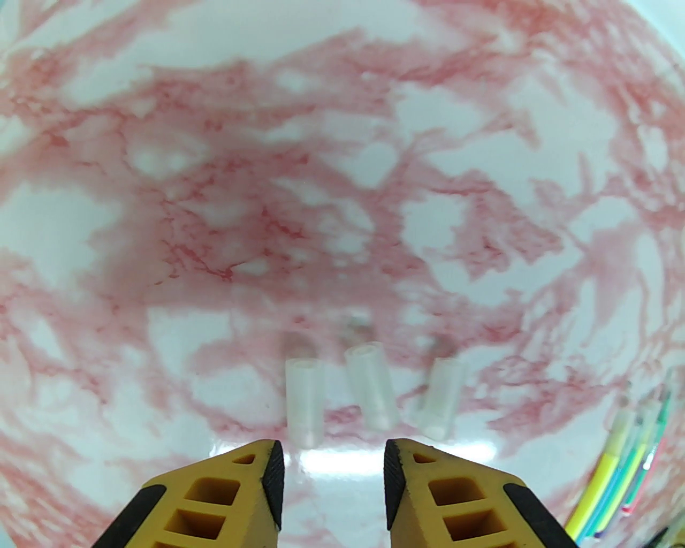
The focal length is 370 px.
How far is the yellow pen at (598, 488) beyond where the jaws currently end, along the gripper axis, in inches?
approx. 0.4 in
Give the two-axis move, ignoring depth, that centers the gripper on the yellow pen at (598, 488). Measure in inches.
8.0 in right; 5.4 in down
